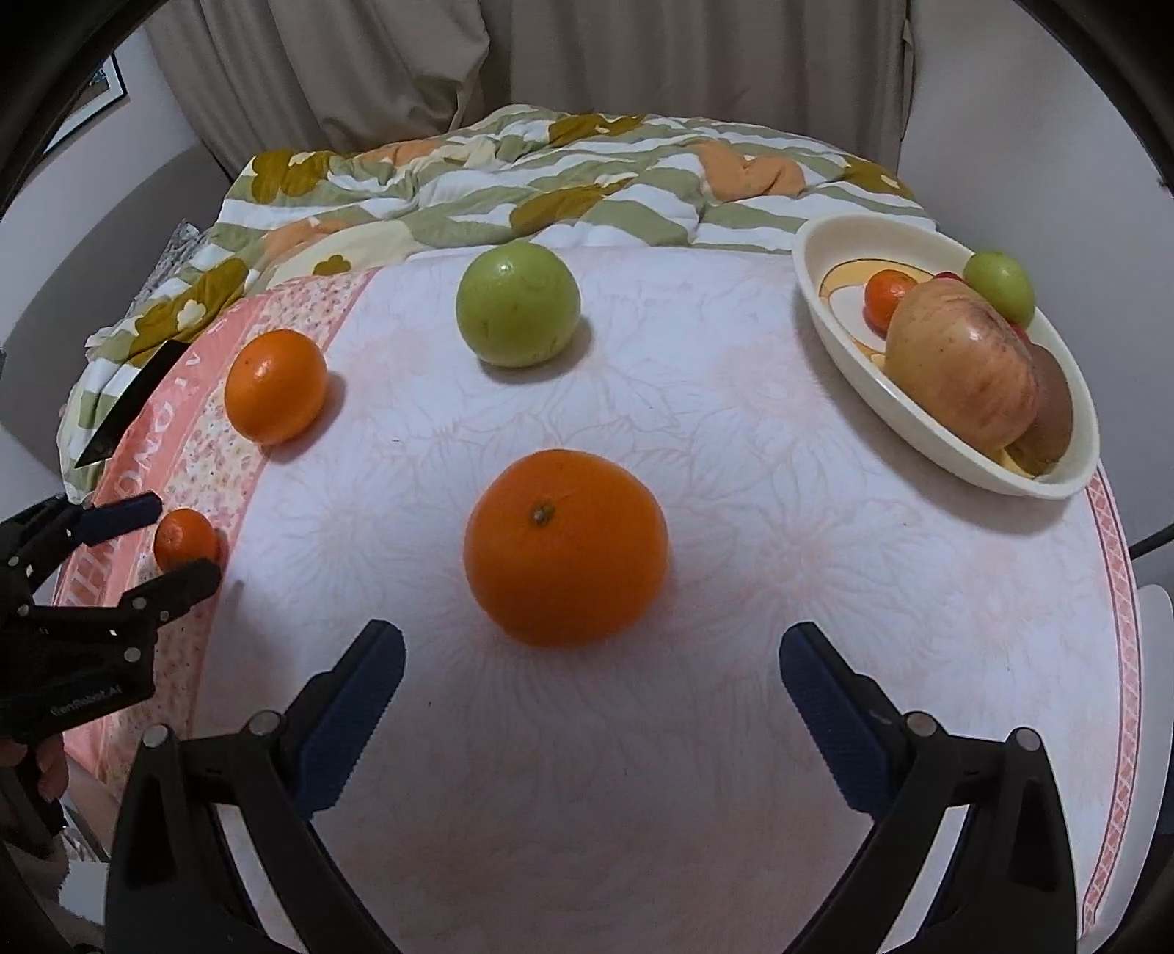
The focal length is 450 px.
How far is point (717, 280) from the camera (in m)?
0.214
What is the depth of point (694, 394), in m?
0.180
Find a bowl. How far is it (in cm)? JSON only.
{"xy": [844, 353], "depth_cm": 14.6}
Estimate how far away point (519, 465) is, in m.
0.127
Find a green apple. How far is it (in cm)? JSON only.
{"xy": [518, 305], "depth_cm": 16.3}
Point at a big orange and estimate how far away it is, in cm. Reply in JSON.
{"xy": [566, 547], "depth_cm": 10.9}
